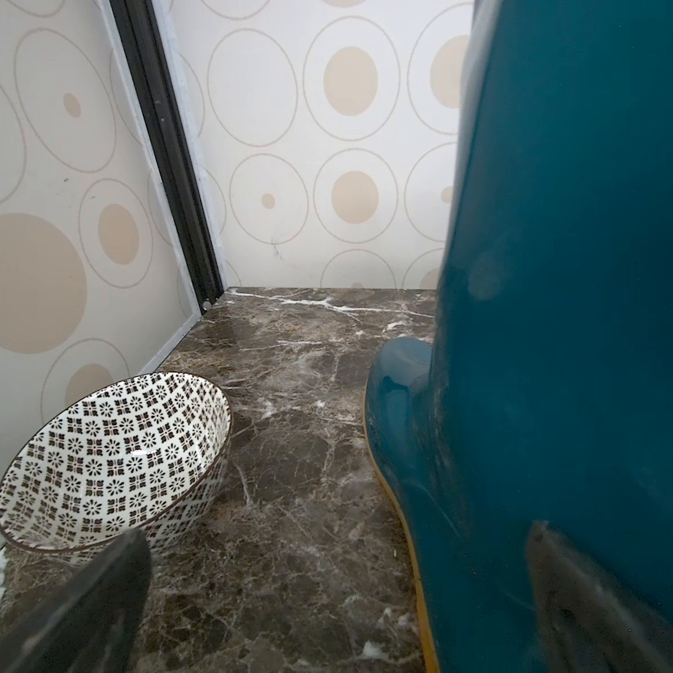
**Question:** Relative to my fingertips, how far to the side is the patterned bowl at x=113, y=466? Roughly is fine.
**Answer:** 6 in to the left.

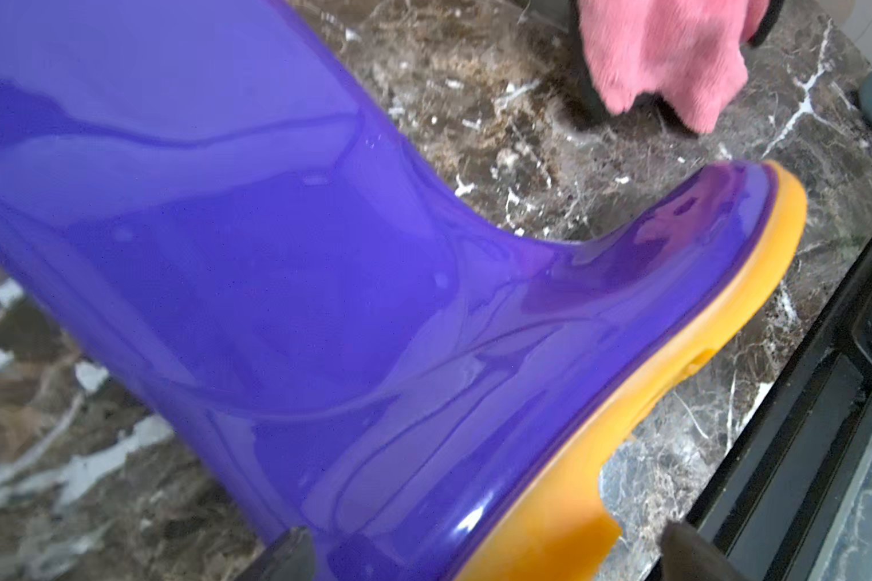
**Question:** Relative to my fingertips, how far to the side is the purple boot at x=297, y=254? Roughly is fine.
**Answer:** 3 in to the left.

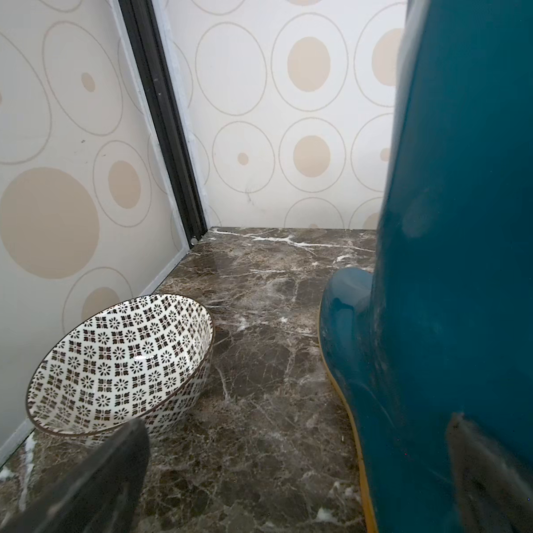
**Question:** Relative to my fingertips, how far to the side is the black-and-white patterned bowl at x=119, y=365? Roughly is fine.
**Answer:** 6 in to the left.

